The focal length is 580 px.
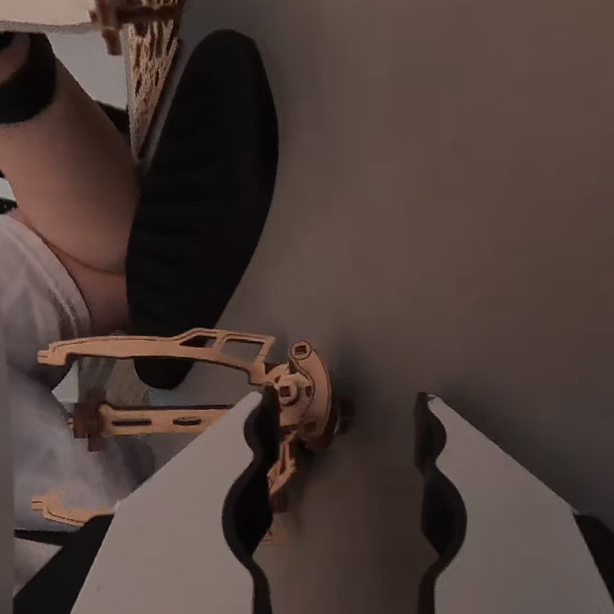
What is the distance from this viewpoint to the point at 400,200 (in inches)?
7.30

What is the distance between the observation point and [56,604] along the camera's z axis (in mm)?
74

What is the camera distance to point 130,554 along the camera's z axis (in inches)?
3.22

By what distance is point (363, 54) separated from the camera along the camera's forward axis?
21.8 cm

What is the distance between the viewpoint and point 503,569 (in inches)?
2.93

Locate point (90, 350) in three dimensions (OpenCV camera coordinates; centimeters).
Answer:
(-6.5, 1.5, 18.2)

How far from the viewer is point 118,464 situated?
36.2cm

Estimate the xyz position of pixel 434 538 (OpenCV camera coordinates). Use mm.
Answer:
(23, 43, 99)

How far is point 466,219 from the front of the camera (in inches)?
6.21

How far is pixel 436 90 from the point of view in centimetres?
17.9

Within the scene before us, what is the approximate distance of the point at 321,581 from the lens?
0.185 metres

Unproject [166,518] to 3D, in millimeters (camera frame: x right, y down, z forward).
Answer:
(-23, 34, 89)
